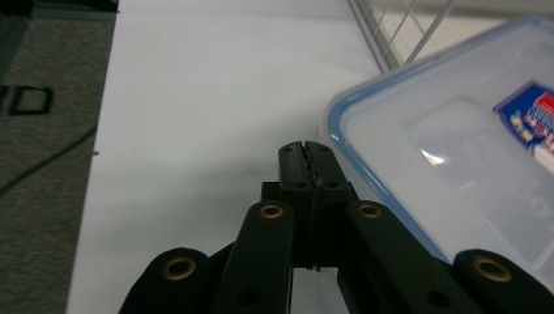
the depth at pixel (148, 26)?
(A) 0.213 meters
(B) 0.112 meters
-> A
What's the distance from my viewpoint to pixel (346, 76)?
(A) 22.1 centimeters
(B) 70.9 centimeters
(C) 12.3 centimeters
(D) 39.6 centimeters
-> A
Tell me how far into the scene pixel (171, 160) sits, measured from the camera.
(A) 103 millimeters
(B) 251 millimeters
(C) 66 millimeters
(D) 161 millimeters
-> D
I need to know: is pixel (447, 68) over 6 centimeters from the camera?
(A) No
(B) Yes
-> B
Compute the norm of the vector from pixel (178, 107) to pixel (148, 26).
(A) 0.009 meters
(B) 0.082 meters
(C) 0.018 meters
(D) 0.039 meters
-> B
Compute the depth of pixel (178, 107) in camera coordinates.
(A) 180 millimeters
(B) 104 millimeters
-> A
